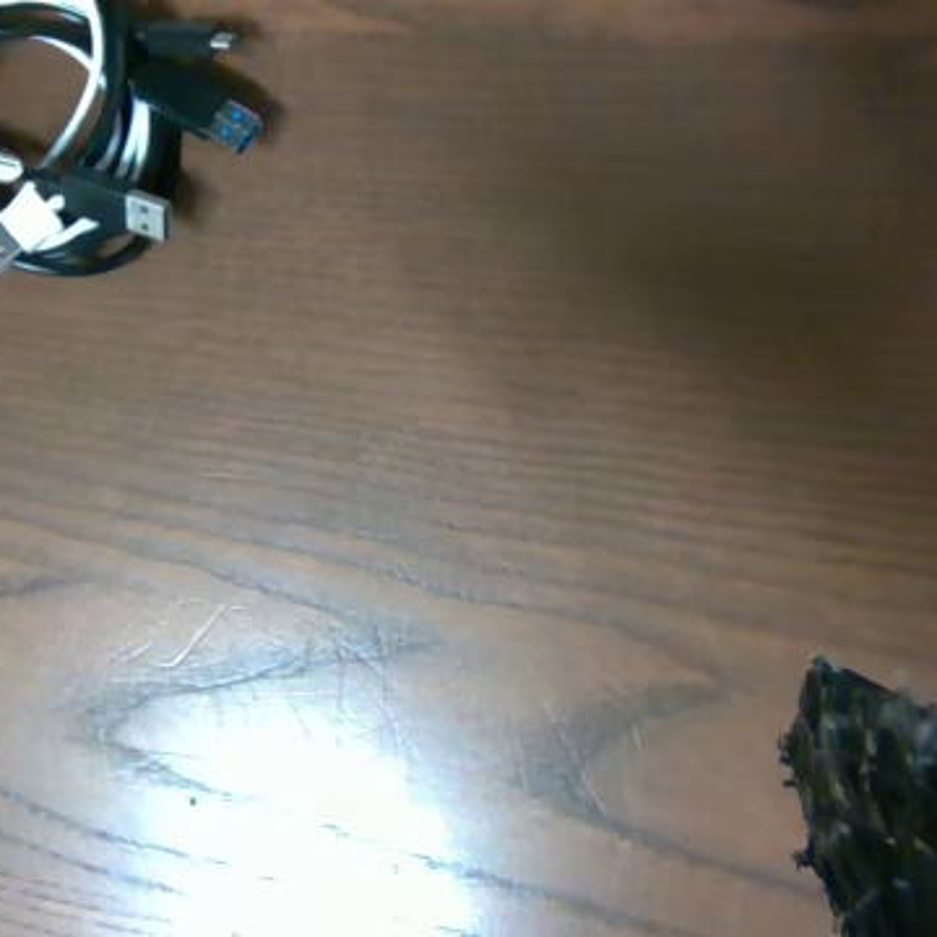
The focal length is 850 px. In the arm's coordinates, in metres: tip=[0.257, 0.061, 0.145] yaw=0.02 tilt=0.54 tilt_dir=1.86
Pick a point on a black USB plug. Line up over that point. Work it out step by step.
Black USB plug: pixel (175, 87)
Where the gripper would land: (432, 630)
Error right in the image: about -0.072 m
Error up in the image: about 0.157 m
Image right, in the arm's axes = (cos(yaw), sin(yaw)) = (cos(0.02), sin(0.02)) = (1.000, 0.020)
Image up, in the arm's axes = (-sin(yaw), cos(yaw)) = (-0.020, 1.000)
Move = error right * image right + error up * image up = -0.072 * (1.000, 0.020) + 0.157 * (-0.020, 1.000) = (-0.075, 0.156) m
Target = tip + move = (0.257, 0.061) + (-0.075, 0.156) = (0.182, 0.217) m
Length of the move = sqrt((-0.075)^2 + 0.156^2) = 0.173 m
Lined up to begin with (within 0.02 m)? 0.173 >= 0.02, so no
